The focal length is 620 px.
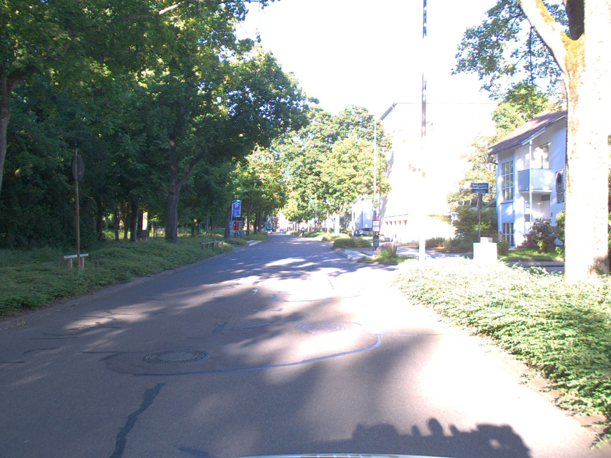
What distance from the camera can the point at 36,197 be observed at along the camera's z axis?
25.9 meters

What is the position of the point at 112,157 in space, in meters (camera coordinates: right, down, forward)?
(-9.85, -3.49, 31.72)

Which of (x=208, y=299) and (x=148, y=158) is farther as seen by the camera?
(x=148, y=158)

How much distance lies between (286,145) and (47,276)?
55.1 metres

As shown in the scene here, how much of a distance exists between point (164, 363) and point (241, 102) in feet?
70.7

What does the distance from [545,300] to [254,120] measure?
21.3 m

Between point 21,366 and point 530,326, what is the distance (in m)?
5.79

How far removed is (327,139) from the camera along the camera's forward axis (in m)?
71.7

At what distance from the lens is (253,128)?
3018cm

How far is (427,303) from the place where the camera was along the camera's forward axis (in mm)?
11830

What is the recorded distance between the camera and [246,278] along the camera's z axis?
1863 centimetres

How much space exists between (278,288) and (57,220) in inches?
666

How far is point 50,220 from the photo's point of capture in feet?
88.8

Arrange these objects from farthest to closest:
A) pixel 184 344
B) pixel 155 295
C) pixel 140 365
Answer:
pixel 155 295, pixel 184 344, pixel 140 365

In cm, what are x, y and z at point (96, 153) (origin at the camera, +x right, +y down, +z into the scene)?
(-1066, -369, 3161)

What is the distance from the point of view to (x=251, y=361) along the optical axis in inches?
283

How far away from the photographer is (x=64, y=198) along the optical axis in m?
29.2

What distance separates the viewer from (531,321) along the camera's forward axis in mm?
6898

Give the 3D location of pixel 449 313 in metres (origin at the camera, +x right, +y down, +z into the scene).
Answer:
(2.38, 1.34, 10.18)

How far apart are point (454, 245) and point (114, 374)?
99.5 feet

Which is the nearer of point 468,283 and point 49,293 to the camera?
point 468,283

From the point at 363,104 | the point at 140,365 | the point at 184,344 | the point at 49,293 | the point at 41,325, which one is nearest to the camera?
the point at 140,365

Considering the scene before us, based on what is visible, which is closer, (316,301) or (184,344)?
(184,344)
